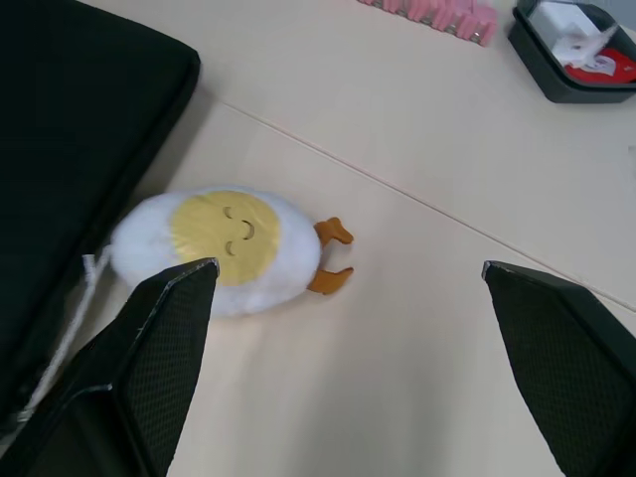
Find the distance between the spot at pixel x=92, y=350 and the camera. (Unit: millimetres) 60 millimetres
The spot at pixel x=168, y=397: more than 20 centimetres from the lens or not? no
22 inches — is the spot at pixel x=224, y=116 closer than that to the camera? yes
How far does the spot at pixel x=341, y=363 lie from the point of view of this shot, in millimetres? 185 millimetres
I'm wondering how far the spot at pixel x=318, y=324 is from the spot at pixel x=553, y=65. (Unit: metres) 0.311 metres
